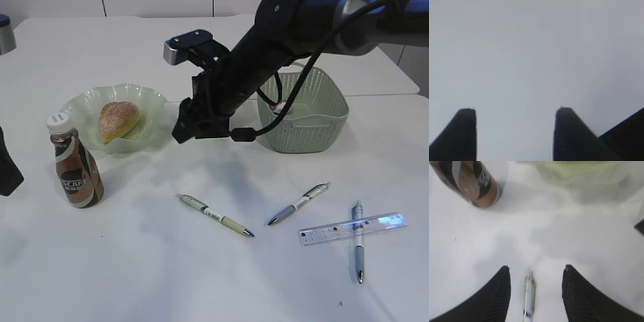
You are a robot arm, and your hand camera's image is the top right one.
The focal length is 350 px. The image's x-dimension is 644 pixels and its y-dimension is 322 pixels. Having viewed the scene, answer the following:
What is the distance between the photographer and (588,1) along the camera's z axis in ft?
1.068

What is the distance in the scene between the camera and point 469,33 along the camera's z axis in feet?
1.056

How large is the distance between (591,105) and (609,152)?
0.834 ft

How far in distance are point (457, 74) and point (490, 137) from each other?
2.72 inches

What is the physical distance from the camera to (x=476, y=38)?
0.323 m

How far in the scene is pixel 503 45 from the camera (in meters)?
0.327

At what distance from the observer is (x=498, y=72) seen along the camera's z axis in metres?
0.331

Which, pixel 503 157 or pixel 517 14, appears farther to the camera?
pixel 503 157

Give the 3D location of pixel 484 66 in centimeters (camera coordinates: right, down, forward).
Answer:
(-5.0, -1.3, 32.9)

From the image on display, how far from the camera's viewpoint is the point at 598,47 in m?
0.335

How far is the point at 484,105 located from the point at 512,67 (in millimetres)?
47

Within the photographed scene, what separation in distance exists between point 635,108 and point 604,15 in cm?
9.4

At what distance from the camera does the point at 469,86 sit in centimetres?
33.1

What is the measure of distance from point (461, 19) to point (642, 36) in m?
0.171

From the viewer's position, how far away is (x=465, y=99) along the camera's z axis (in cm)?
33.4

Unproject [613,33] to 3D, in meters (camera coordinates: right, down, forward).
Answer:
(0.072, -0.044, 0.334)

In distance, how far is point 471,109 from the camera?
331mm

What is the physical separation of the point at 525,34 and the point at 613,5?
87 millimetres

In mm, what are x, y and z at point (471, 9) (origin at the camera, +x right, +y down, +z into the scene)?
(-60, -66, 318)
